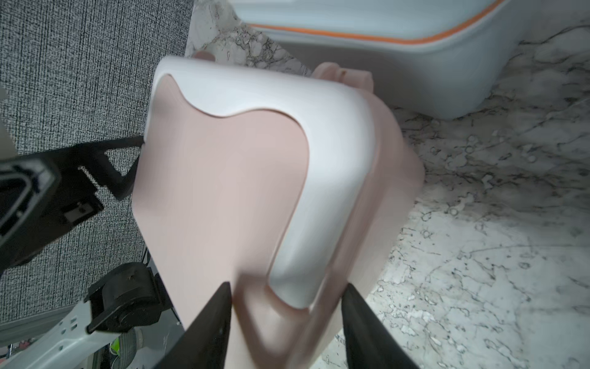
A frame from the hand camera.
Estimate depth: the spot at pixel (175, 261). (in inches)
5.6 in
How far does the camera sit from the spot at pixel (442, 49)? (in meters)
0.080 m
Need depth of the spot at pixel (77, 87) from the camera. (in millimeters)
449 mm
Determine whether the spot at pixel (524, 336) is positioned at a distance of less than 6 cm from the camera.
no
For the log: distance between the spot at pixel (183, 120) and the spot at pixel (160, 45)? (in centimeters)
54.8 cm
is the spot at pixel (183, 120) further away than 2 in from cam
yes
